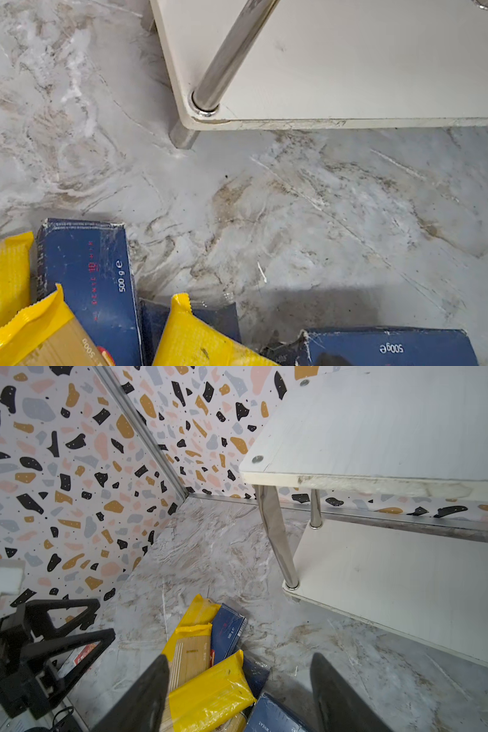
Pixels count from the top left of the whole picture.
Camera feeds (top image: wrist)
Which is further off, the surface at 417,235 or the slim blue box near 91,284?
the surface at 417,235
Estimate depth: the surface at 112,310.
~322 mm
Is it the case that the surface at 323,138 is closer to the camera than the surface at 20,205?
no
